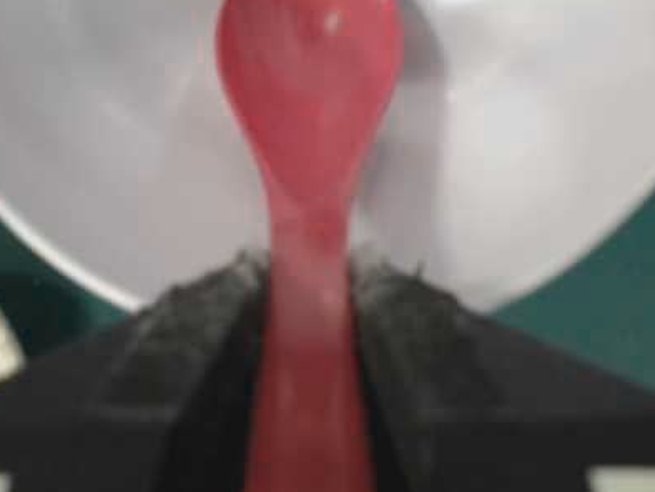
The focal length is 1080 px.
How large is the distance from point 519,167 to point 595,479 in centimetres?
13.8

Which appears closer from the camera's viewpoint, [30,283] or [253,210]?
[253,210]

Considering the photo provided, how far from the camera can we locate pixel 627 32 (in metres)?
0.203

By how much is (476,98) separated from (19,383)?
6.00 inches

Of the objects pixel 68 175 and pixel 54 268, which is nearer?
pixel 68 175

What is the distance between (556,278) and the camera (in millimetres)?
255

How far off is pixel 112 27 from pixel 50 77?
0.070 feet

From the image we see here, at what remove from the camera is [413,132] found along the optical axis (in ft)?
0.763

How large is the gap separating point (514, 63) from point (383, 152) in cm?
3.3

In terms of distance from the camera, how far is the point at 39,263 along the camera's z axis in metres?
0.267

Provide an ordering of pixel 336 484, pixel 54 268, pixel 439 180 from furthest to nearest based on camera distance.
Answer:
pixel 54 268 > pixel 439 180 > pixel 336 484

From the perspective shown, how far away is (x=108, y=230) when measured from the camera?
0.206 meters

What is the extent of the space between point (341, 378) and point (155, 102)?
0.108 m

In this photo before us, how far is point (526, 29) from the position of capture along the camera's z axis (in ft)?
0.745

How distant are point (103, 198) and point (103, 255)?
0.016 metres

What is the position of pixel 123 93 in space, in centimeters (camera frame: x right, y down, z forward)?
(-4.4, -3.3, 23.0)

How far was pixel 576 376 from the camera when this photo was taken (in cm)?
9.7

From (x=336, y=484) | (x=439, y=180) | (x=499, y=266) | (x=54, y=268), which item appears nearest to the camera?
(x=336, y=484)

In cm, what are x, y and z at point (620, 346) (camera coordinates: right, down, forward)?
(6.9, 2.4, 25.5)

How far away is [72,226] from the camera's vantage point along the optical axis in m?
0.202

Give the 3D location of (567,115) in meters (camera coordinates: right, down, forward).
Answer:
(0.046, -0.025, 0.209)

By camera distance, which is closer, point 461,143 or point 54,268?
point 461,143

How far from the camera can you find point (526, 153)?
212 mm
